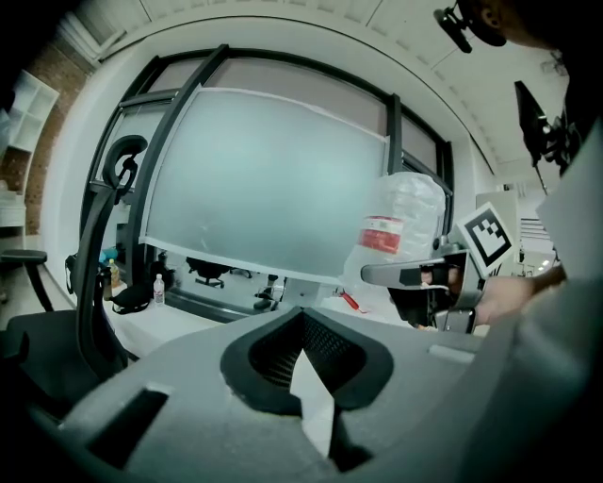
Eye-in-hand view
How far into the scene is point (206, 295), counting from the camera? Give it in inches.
Around 37.7 inches.
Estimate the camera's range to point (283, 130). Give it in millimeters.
Around 819 millimeters.
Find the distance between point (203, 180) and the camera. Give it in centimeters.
Around 76.7 centimeters.
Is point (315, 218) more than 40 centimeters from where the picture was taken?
Yes.
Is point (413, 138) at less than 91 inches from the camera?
Yes.
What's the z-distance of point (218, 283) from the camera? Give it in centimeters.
Around 116.0 centimeters.
